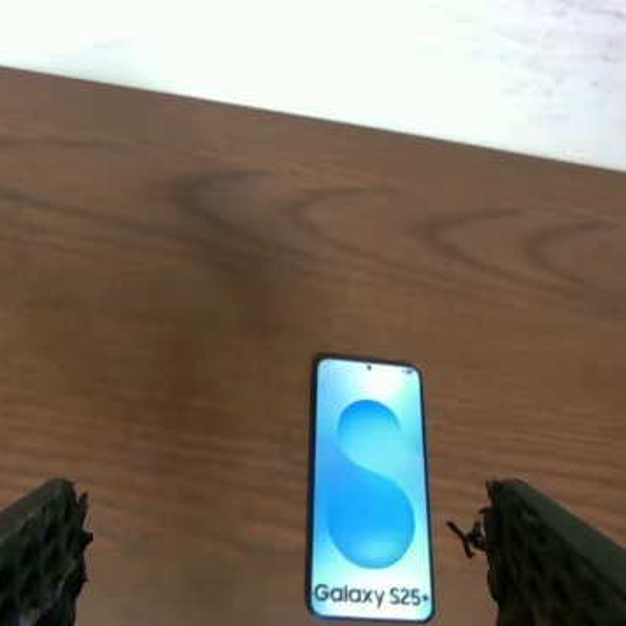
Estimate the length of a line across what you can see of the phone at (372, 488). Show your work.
True span ≈ 7.4 cm
Endpoints: (311, 488), (426, 488)
Span in the image = 426 - 311 = 115 px
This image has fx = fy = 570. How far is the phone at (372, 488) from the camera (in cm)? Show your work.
Distance = focal length * true span / span in the image = 570 * 7.4 / 115 = 36.7 cm
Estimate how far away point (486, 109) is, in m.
0.479
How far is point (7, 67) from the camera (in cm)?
45.1
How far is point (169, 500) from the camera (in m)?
0.333
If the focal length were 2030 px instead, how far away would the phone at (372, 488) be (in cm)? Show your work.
Distance = focal length * true span / span in the image = 2030 * 7.4 / 115 = 130.6 cm
